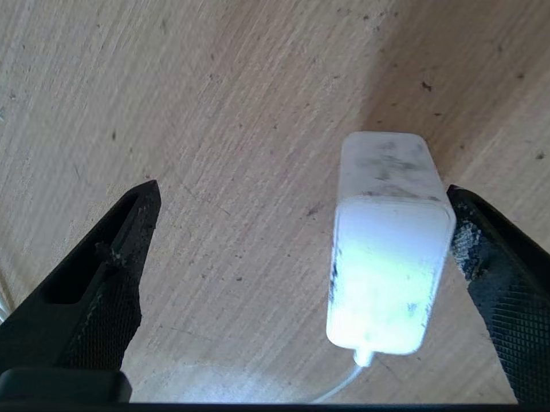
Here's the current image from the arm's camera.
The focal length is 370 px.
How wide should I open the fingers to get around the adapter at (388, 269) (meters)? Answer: 0.028 meters
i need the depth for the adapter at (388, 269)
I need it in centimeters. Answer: 9.6 centimeters
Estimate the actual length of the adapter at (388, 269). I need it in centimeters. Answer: 6.9 centimeters
